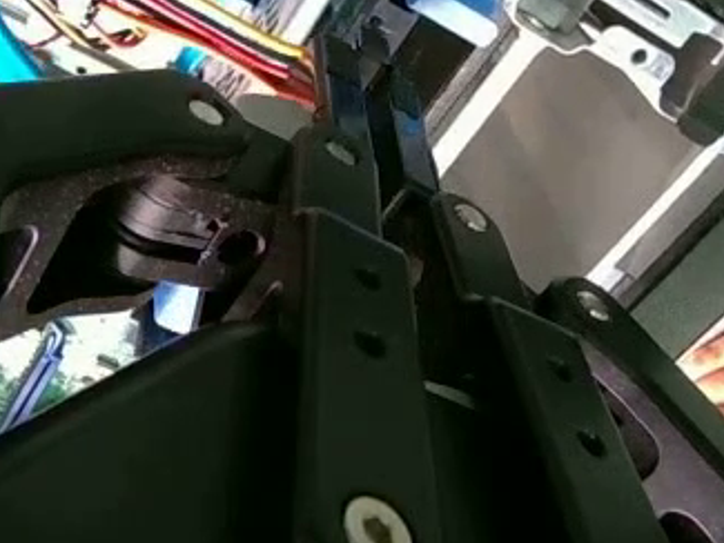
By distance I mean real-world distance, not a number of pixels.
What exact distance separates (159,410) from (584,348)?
0.202 ft

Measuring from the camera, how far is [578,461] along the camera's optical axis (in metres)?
0.09

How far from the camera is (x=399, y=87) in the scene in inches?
5.95

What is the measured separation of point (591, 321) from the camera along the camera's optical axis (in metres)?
0.12

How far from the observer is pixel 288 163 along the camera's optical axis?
116 millimetres

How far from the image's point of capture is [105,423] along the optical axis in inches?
2.91

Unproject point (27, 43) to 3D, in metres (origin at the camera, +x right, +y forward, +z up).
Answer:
(-0.121, 0.304, 0.082)

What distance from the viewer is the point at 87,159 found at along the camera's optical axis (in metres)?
0.09

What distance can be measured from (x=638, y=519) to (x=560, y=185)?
0.577ft

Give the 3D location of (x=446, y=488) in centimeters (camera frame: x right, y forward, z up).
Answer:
(0.8, 8.7, -2.0)

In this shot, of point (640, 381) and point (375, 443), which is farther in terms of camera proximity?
point (640, 381)

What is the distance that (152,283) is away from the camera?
0.380 ft

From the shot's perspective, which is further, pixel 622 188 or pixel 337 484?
pixel 622 188

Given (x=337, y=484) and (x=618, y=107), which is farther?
(x=618, y=107)

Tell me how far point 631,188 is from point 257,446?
161mm

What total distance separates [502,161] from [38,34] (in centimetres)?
16.7

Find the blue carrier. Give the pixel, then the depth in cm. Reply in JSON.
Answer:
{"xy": [439, 5], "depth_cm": 15.5}

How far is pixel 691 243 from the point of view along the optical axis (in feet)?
0.59
